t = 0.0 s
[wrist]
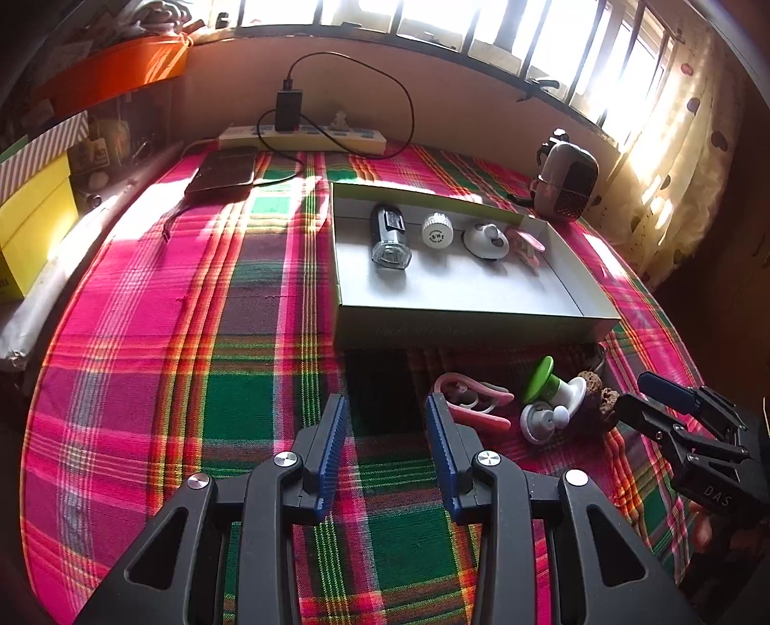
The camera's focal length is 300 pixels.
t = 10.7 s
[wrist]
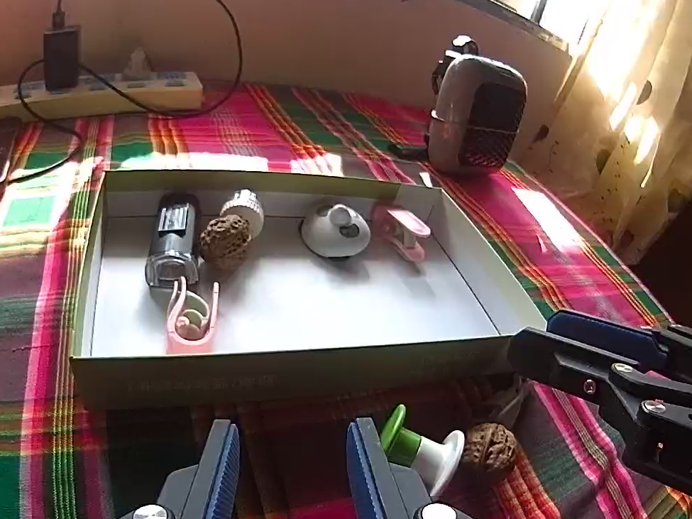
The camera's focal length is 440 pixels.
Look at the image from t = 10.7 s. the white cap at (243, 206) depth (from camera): 25.0 centimetres.
